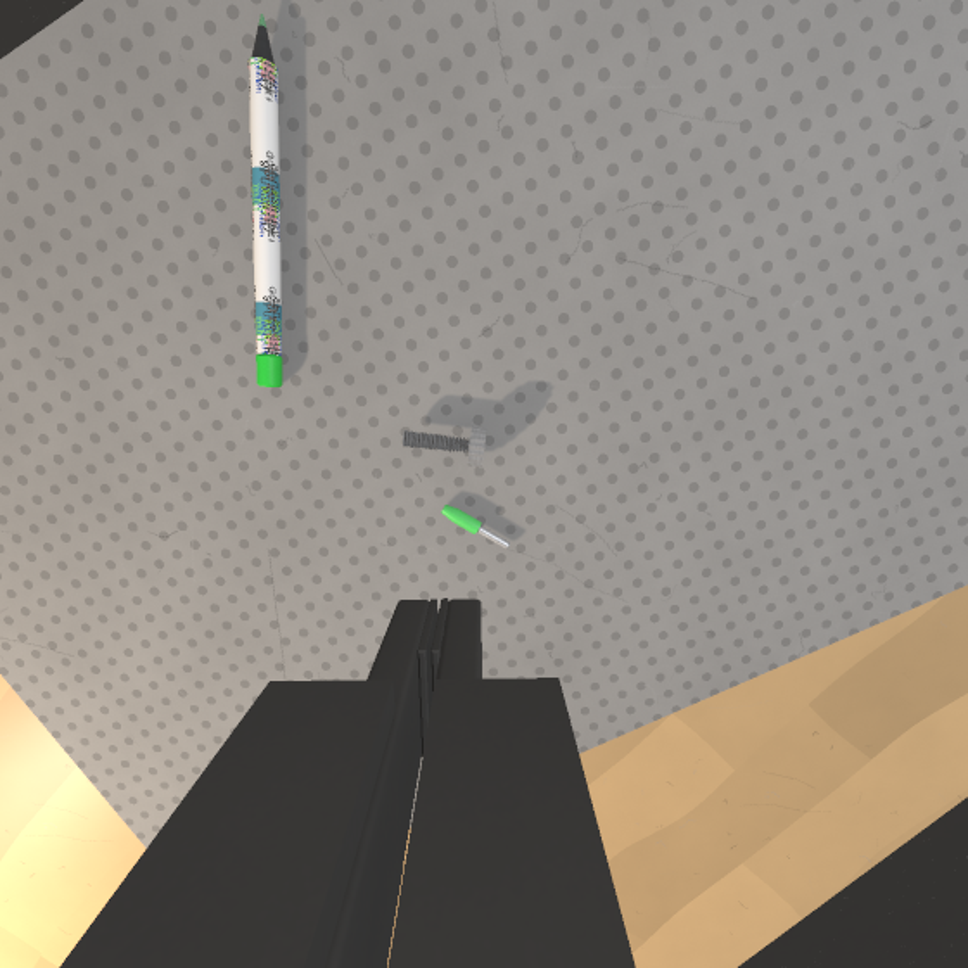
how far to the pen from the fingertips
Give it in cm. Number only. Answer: 19.6
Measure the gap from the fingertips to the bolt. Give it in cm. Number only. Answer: 12.3
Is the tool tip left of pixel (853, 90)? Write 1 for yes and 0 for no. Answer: 1
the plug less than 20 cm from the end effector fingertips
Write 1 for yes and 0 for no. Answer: 1
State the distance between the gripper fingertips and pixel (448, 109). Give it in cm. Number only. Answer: 21.6
